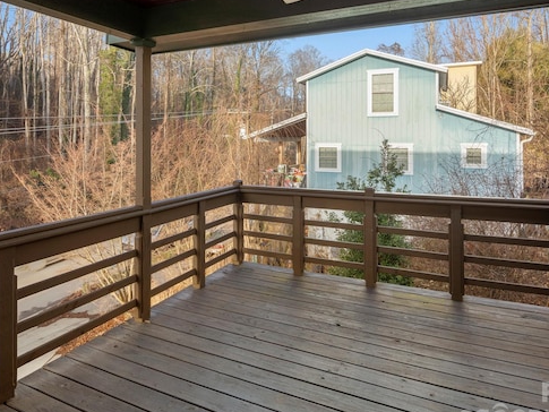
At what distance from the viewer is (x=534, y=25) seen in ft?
21.2

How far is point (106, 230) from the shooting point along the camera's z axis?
294 centimetres

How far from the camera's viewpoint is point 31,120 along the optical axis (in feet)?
24.8

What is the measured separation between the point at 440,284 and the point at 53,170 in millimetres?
6738

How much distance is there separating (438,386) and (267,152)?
7172mm

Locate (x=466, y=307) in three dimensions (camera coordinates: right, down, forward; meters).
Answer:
(1.62, 0.85, 3.23)

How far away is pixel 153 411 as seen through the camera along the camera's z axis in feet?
6.73

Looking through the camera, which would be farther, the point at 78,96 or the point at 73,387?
the point at 78,96

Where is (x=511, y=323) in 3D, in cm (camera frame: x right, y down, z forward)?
(180, 89, 290)

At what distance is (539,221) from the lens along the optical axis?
3.07 meters

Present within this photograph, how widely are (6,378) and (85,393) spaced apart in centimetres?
42

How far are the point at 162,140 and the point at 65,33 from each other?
2843 mm

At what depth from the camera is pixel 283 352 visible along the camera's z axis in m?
2.59

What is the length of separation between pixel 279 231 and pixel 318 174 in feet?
4.95

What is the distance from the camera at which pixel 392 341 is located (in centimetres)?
268

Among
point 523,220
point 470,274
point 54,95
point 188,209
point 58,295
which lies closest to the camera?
point 523,220

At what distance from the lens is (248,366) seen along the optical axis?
2445mm

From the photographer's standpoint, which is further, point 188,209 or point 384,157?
point 384,157

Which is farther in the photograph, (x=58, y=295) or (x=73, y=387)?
(x=58, y=295)

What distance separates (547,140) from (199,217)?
518 centimetres

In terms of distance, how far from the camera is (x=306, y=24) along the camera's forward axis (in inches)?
122

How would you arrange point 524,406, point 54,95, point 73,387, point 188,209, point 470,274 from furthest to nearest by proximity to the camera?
1. point 54,95
2. point 470,274
3. point 188,209
4. point 73,387
5. point 524,406

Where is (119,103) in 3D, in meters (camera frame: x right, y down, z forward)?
(-3.20, -2.12, 8.37)
